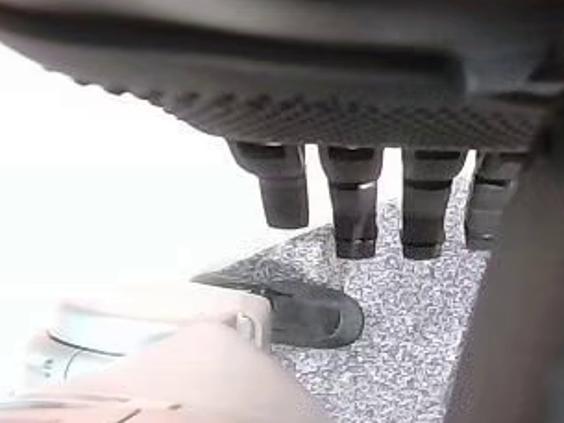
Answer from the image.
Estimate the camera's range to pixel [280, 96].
Approximately 2.8 inches.
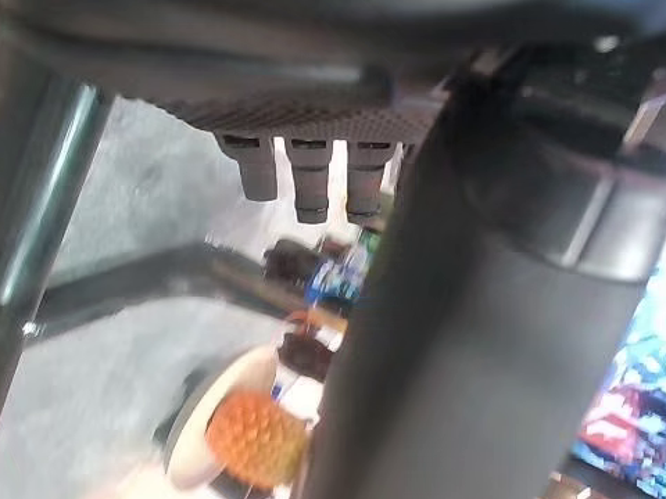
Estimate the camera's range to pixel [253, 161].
Approximately 6.3 inches.
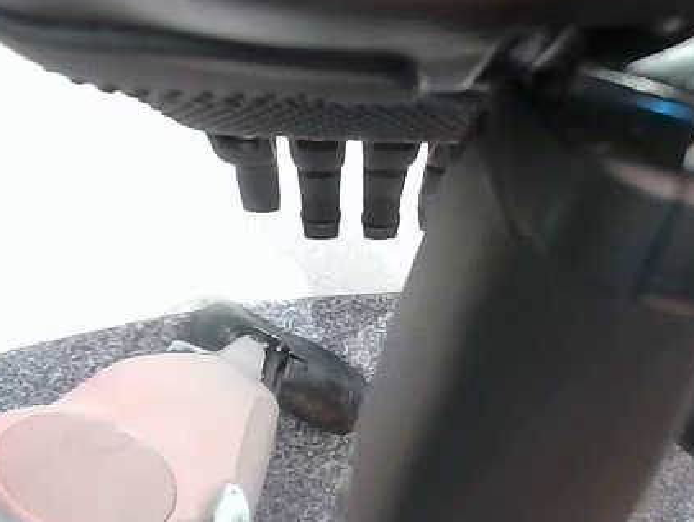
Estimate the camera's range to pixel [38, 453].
Approximately 5.8 inches.
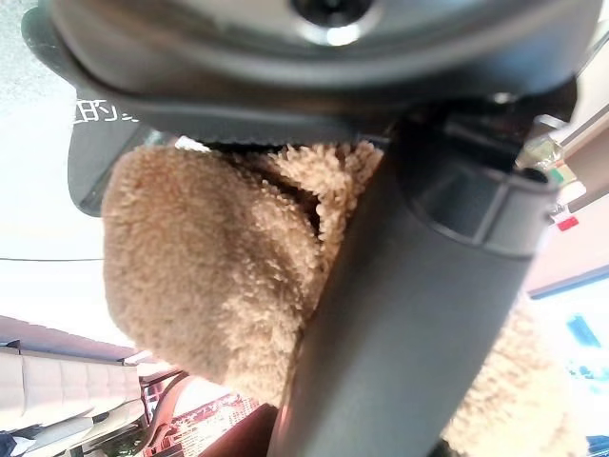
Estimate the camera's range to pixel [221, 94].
Approximately 2.1 inches.
